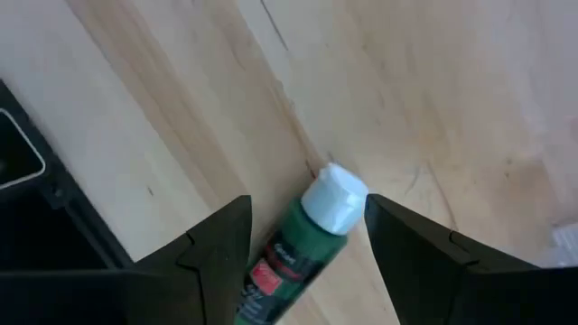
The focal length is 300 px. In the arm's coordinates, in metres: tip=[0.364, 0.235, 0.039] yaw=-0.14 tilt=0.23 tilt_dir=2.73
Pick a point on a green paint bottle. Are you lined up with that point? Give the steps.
Green paint bottle: pixel (302, 248)
Spot straight below the gripper: (325, 182)
Error right in the picture ≈ -0.008 m
Error up in the picture ≈ -0.029 m
Picture right, in the arm's axes = (cos(yaw), sin(yaw)) = (cos(-0.14), sin(-0.14)) = (0.990, -0.140)
Picture up, in the arm's axes = (-sin(yaw), cos(yaw)) = (0.140, 0.990)
Move = error right × picture right + error up × picture up = -0.008 × (0.990, -0.140) + (-0.029) × (0.140, 0.990) = (-0.012, -0.028) m
Target = tip + move = (0.364, 0.235) + (-0.012, -0.028) = (0.352, 0.207) m
Length of the move = √((-0.012)² + (-0.028)²) = 0.030 m
Lined up (within 0.02 m)? 0.030 ≥ 0.02, so no
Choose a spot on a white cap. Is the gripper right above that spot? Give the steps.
White cap: pixel (336, 196)
Spot straight below the gripper: (325, 182)
Error right in the picture ≈ 0.006 m
Error up in the picture ≈ -0.005 m
Picture right, in the arm's axes = (cos(yaw), sin(yaw)) = (cos(-0.14), sin(-0.14)) = (0.990, -0.140)
Picture up, in the arm's axes = (-sin(yaw), cos(yaw)) = (0.140, 0.990)
Move = error right × picture right + error up × picture up = 0.006 × (0.990, -0.140) + (-0.005) × (0.140, 0.990) = (0.005, -0.006) m
Target = tip + move = (0.364, 0.235) + (0.005, -0.006) = (0.369, 0.229) m
Length of the move = √(0.005² + (-0.006)²) = 0.008 m
Lined up (within 0.02 m)? 0.008 < 0.02, so yes
